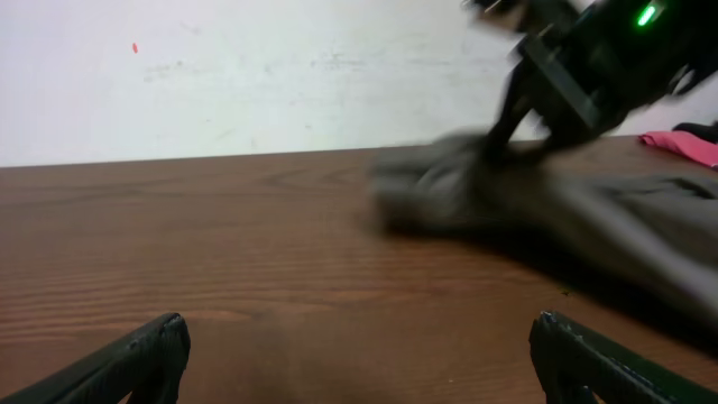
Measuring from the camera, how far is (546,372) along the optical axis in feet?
0.29

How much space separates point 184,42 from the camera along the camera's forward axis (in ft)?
1.65

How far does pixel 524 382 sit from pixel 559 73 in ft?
0.70

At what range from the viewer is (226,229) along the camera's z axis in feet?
1.38

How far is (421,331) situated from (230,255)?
0.686 feet

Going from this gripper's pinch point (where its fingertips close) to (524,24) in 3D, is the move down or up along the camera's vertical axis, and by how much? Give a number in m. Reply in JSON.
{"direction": "up", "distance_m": 0.145}

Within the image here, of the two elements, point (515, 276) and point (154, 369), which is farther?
point (515, 276)

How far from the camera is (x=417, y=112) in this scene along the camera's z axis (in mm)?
612

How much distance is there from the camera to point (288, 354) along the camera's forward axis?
0.28 m

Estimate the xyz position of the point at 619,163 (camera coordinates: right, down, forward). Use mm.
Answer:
(427, -65, 599)

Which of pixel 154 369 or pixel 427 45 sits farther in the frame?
pixel 427 45

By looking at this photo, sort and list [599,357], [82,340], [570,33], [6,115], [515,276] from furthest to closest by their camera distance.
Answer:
[6,115] > [515,276] > [82,340] > [570,33] > [599,357]

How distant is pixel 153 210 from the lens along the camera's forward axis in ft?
1.48

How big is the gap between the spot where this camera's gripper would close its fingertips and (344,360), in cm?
20.1

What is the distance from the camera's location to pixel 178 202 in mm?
467

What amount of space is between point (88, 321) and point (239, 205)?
0.20 metres

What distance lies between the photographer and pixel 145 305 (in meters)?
0.32

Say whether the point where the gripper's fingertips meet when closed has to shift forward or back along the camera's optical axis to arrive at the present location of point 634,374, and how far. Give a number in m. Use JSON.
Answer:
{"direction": "back", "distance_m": 0.031}

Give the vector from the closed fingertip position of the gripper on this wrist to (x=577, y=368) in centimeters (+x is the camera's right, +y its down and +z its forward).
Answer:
(4.6, 0.1, -1.9)

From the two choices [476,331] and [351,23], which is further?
[351,23]

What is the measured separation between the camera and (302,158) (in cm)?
58.7

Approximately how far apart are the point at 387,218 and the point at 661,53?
0.979ft

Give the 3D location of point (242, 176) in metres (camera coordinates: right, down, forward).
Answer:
(-0.174, -0.037, 0.530)

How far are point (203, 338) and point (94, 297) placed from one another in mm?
121

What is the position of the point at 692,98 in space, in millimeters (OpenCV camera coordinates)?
(637, -201, 696)

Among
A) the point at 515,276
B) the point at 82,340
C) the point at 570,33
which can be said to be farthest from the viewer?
the point at 515,276

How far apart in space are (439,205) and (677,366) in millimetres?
226
